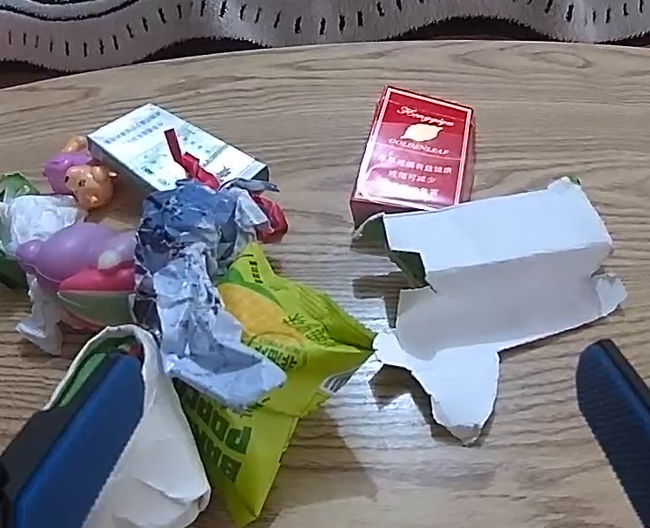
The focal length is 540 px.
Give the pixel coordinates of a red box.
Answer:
(419, 156)

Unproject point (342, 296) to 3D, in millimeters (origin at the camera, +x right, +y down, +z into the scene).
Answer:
(8, 15, 253)

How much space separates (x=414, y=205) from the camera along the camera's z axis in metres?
0.258

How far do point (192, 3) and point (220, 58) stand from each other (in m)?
0.393

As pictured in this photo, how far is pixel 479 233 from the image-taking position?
8.78 inches

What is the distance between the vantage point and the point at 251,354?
14.7 cm

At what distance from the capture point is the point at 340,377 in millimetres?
184

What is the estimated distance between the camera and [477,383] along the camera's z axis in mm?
204

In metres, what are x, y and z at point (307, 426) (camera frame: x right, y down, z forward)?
(-0.008, 0.066, 0.210)

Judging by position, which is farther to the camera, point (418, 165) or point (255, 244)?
point (418, 165)

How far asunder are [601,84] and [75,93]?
17.92 inches

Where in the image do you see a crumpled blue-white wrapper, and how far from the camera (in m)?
(195, 278), 0.179 m

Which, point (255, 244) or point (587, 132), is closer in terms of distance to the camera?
point (255, 244)

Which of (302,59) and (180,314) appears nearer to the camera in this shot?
(180,314)

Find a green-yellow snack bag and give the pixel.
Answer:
(282,356)

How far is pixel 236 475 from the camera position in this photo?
0.557 feet

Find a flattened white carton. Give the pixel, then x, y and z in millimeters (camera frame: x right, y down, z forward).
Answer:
[500,278], at (72, 7, 214)

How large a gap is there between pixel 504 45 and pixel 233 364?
0.388 metres

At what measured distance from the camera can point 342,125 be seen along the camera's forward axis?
1.153ft

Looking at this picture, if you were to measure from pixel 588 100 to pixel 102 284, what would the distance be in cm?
34.6

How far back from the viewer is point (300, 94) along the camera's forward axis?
385 mm

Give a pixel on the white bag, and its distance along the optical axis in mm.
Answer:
(152,487), 144 mm
